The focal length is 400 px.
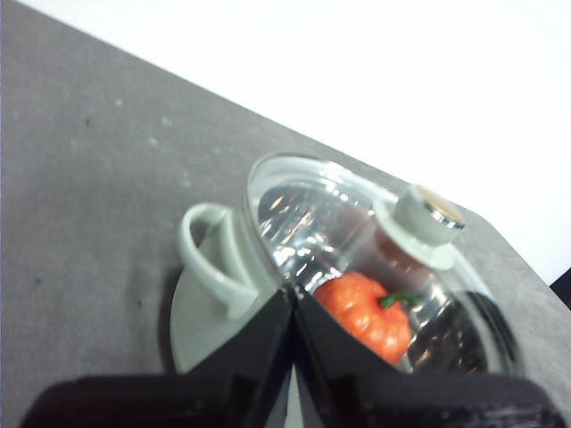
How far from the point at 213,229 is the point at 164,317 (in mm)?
112

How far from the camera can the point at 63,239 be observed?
33.6 cm

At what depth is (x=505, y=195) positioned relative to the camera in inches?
47.77

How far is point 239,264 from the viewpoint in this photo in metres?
0.23

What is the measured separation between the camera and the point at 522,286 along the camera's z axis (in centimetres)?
90.2

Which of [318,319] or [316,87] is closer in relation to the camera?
[318,319]

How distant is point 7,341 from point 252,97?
0.66m

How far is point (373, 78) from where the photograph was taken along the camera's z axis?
865 mm

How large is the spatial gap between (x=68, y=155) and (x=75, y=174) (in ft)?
0.10

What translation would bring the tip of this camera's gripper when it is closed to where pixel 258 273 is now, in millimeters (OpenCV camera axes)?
(-19, 6, 91)

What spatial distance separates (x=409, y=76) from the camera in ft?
2.90

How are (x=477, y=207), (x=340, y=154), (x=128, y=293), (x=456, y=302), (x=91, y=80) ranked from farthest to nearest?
(x=477, y=207) > (x=340, y=154) > (x=91, y=80) > (x=456, y=302) > (x=128, y=293)

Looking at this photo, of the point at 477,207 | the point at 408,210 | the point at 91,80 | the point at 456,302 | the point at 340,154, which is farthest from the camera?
the point at 477,207

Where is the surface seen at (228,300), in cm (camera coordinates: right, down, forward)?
(-3.4, 4.7, 21.9)

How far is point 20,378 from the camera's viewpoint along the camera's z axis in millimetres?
243

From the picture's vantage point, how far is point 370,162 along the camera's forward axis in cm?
101.5

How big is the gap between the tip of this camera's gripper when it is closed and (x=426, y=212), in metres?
0.16

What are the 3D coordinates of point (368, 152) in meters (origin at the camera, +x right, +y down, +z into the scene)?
(0.186, -0.154, 0.993)

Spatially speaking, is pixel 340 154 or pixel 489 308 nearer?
pixel 489 308

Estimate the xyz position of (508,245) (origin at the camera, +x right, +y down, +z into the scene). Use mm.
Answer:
(601, 86, 1130)

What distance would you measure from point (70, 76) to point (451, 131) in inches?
32.96

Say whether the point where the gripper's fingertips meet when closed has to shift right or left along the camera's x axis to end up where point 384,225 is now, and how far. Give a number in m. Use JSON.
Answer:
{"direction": "right", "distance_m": 0.062}

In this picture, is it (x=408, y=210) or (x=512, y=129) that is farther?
(x=512, y=129)

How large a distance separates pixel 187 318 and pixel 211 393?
0.761 ft

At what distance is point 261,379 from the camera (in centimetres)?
7.8

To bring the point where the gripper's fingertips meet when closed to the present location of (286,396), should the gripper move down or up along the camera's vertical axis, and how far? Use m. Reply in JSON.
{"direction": "down", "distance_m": 0.023}

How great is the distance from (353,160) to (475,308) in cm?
65.1
